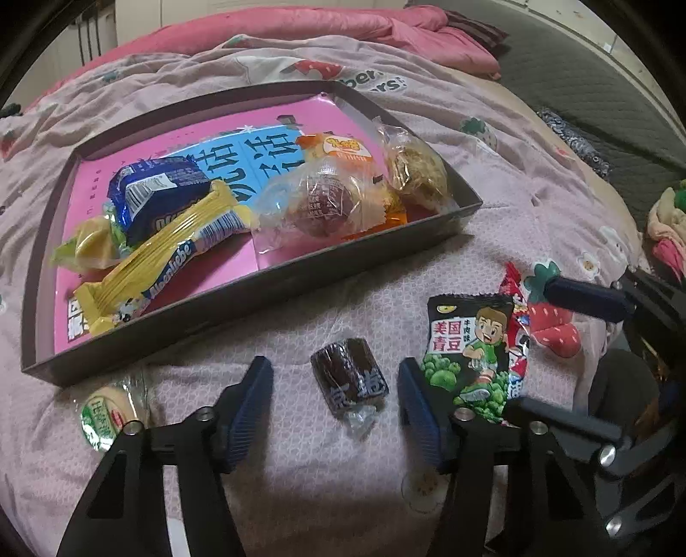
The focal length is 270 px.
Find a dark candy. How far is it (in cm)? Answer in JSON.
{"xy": [350, 379], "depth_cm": 10.6}
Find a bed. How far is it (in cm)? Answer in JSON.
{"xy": [493, 172], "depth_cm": 23.4}
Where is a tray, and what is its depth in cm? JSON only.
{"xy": [257, 296], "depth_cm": 11.6}
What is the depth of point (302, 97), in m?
0.23
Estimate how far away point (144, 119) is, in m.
0.17
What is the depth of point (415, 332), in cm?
13.8
